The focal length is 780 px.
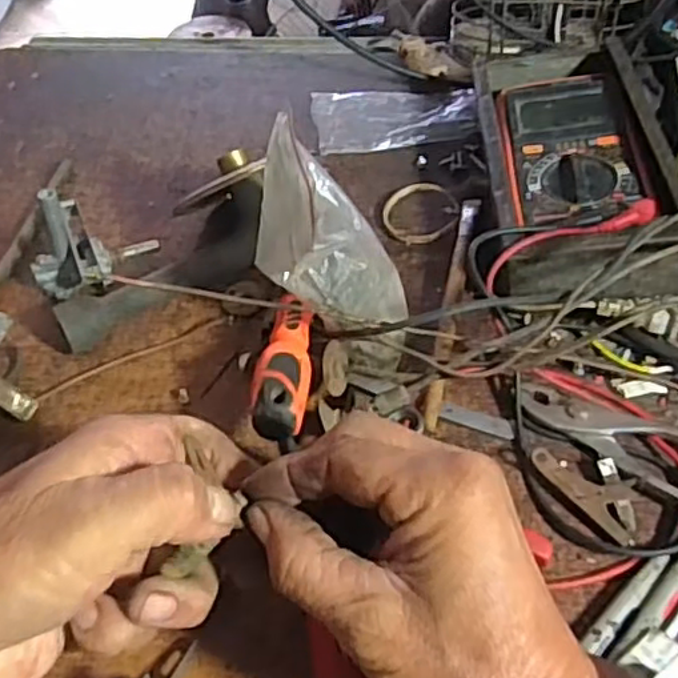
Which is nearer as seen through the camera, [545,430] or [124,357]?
[545,430]

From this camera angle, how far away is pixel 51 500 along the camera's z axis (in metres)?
0.251

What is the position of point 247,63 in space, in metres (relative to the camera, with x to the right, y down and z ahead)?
(-0.081, -0.246, 0.669)

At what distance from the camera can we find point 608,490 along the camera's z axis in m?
0.387

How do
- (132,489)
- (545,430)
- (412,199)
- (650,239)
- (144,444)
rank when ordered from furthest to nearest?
(412,199) → (545,430) → (650,239) → (144,444) → (132,489)

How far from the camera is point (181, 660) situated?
349mm

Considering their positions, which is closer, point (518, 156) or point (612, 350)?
point (612, 350)

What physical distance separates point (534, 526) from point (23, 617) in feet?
0.779

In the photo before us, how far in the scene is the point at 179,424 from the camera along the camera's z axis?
0.998 ft

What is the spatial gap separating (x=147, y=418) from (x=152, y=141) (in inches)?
14.14

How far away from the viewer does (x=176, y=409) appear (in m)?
0.435

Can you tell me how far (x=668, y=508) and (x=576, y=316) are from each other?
11.8 centimetres

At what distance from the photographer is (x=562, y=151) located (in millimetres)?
497

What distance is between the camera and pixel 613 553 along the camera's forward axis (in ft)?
1.226

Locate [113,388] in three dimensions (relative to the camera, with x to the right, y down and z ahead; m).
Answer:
(-0.127, 0.026, 0.443)

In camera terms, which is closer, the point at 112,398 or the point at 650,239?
the point at 650,239

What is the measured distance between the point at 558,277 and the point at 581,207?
0.183 ft

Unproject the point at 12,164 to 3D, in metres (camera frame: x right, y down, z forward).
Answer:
(-0.248, -0.134, 0.580)

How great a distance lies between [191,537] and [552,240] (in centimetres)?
26.2

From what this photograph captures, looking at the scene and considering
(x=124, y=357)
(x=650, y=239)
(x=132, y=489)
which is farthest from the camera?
(x=124, y=357)

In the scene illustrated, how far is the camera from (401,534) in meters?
0.264

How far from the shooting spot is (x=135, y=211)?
1.779 feet

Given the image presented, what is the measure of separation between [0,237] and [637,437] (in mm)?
424
